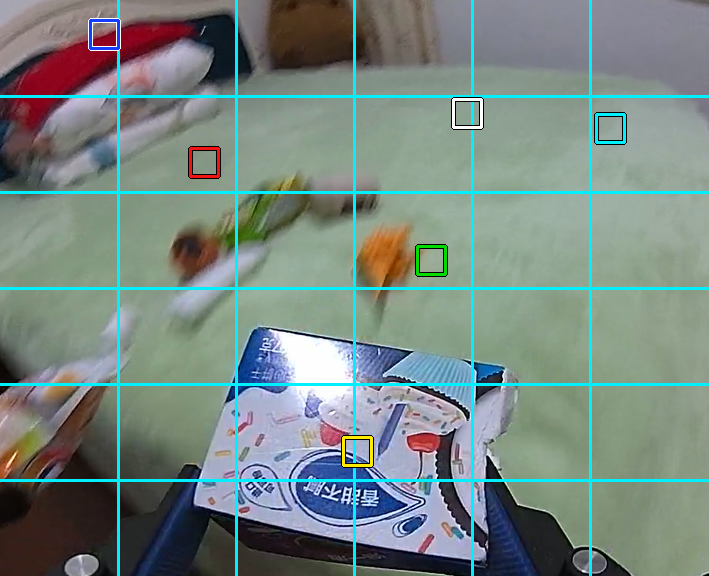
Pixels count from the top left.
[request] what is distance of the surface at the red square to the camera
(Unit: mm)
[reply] 968 mm
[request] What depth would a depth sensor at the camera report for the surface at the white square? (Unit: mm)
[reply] 958 mm
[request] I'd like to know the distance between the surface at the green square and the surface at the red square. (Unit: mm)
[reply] 706 mm
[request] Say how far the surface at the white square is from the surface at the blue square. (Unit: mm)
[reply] 1181 mm
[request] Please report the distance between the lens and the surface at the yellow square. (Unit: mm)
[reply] 108 mm
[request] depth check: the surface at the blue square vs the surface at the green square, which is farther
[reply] the surface at the blue square
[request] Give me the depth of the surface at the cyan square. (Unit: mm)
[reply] 779 mm
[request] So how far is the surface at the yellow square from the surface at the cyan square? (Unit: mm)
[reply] 900 mm
